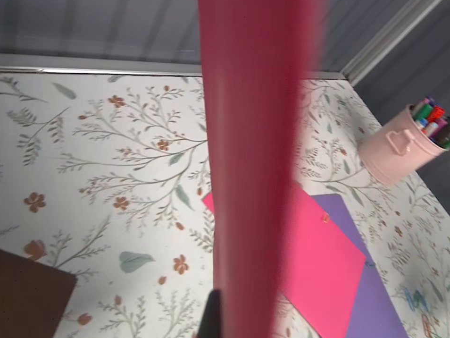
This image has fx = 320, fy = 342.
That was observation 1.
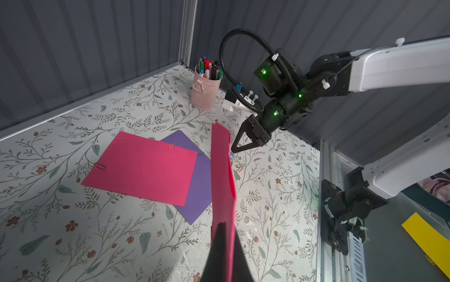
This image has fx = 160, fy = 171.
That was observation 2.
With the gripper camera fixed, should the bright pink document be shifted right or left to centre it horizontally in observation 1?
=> left
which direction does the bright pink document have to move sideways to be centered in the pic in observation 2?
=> right
